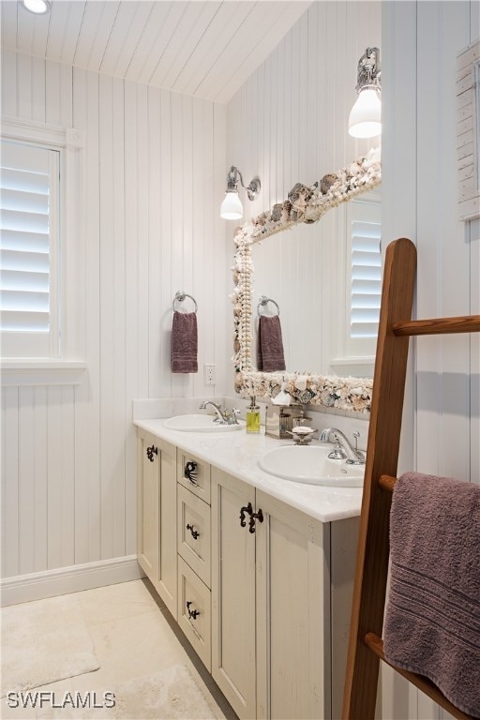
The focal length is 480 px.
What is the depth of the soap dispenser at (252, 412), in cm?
223.6
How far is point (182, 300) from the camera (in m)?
2.76
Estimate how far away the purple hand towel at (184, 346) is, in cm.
266.4
